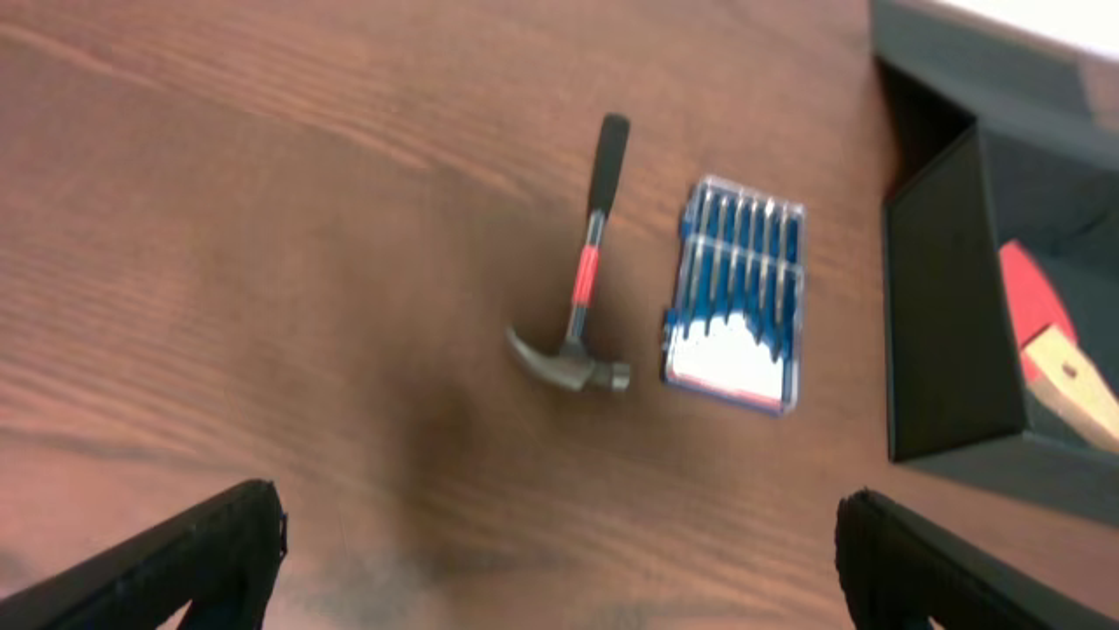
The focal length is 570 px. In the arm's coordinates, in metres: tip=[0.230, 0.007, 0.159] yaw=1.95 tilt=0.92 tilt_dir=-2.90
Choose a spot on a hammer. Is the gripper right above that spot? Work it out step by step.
Hammer: at (569, 368)
Going straight down, the gripper lands at: (487, 559)
Error right in the picture ≈ 0.033 m
Error up in the picture ≈ 0.085 m
Picture right, in the arm's axes = (cos(yaw), sin(yaw)) = (cos(1.95), sin(1.95)) = (-0.370, 0.929)
Picture up, in the arm's axes = (-sin(yaw), cos(yaw)) = (-0.929, -0.370)
Move = error right × picture right + error up × picture up = 0.033 × (-0.370, 0.929) + 0.085 × (-0.929, -0.370) = (-0.091, -0.001) m
New position = tip + move = (0.230, 0.007) + (-0.091, -0.001) = (0.139, 0.006) m
Length of the move = √((-0.091)² + (-0.001)²) = 0.091 m
Lined up (within 0.02 m)? 0.091 ≥ 0.02, so no
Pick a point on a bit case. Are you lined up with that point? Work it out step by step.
Bit case: at (736, 314)
Going straight down, the gripper lands at: (487, 559)
Error right in the picture ≈ 0.128 m
Error up in the picture ≈ 0.127 m
Picture right, in the arm's axes = (cos(yaw), sin(yaw)) = (cos(1.95), sin(1.95)) = (-0.370, 0.929)
Picture up, in the arm's axes = (-sin(yaw), cos(yaw)) = (-0.929, -0.370)
Move = error right × picture right + error up × picture up = 0.128 × (-0.370, 0.929) + 0.127 × (-0.929, -0.370) = (-0.165, 0.072) m
New position = tip + move = (0.230, 0.007) + (-0.165, 0.072) = (0.065, 0.079) m
Length of the move = √((-0.165)² + 0.072²) = 0.180 m
Lined up (within 0.02 m)? 0.180 ≥ 0.02, so no
